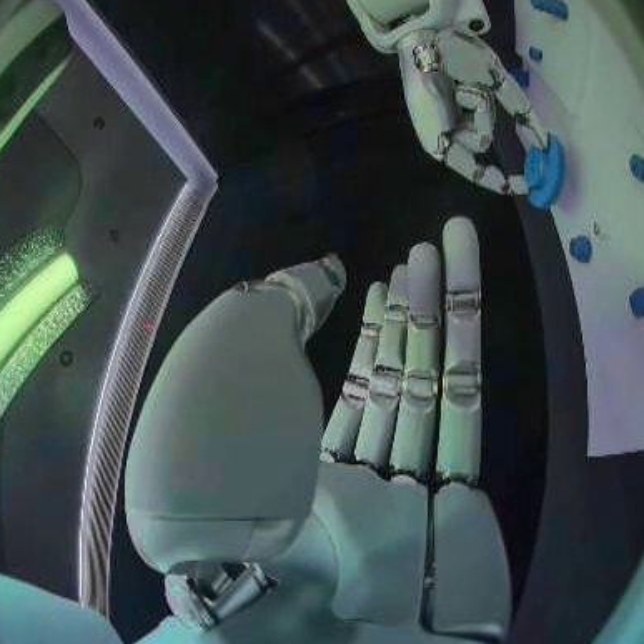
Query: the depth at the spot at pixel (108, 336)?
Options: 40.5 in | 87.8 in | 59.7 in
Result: 40.5 in
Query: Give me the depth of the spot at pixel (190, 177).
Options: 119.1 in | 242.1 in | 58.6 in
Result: 58.6 in
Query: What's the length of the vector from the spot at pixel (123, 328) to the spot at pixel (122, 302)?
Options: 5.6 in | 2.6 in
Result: 5.6 in
